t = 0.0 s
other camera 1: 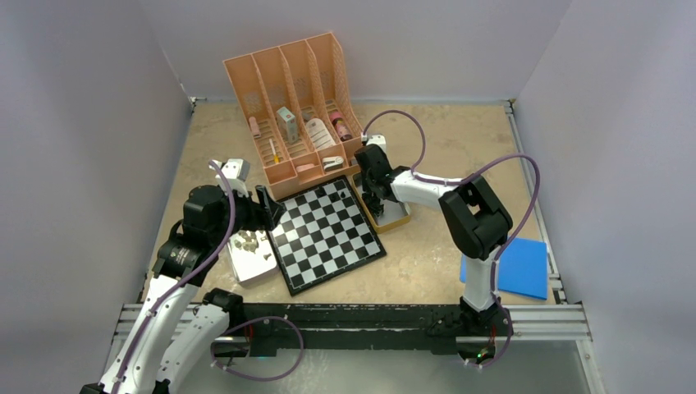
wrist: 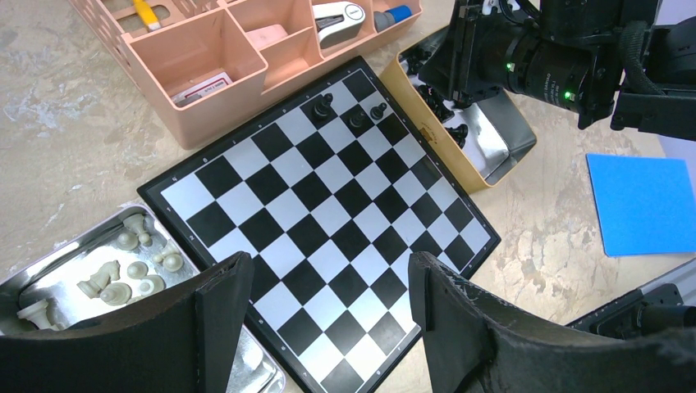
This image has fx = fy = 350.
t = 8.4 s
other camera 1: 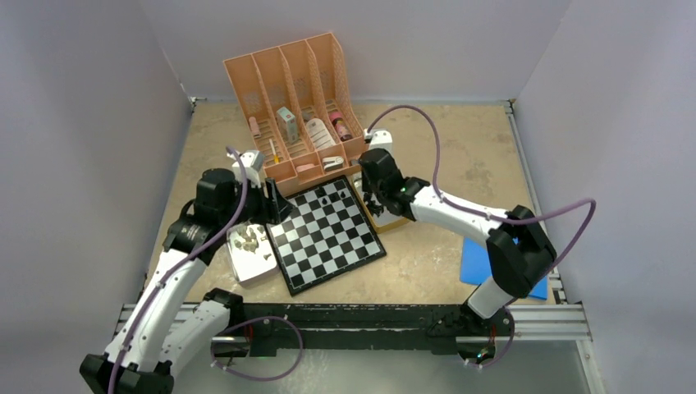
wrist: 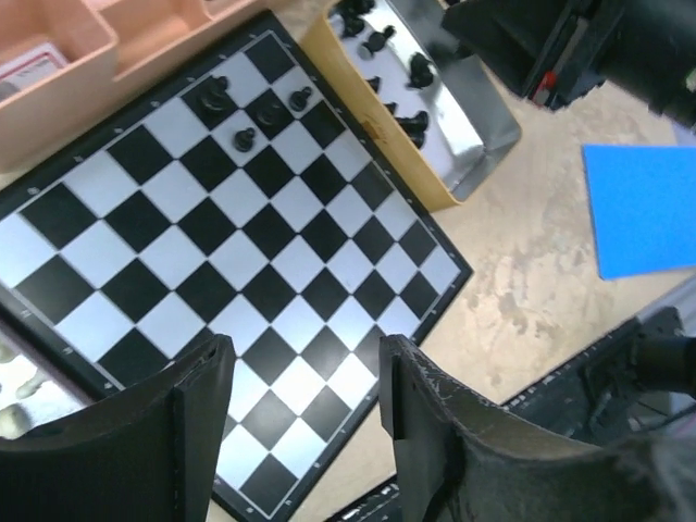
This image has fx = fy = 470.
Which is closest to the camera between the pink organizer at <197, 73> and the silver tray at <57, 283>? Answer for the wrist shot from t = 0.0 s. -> the silver tray
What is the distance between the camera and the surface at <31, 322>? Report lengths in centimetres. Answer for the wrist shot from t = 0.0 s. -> 26.0 centimeters
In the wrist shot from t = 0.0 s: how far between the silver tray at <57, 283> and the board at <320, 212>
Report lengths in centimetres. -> 22.1 centimeters
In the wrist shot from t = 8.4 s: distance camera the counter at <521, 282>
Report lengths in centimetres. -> 48.7 centimeters
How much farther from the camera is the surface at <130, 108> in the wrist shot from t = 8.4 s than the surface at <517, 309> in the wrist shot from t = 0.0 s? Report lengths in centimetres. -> 21.5 centimeters
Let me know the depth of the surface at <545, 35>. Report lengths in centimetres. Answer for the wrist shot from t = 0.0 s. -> 25.6 centimeters
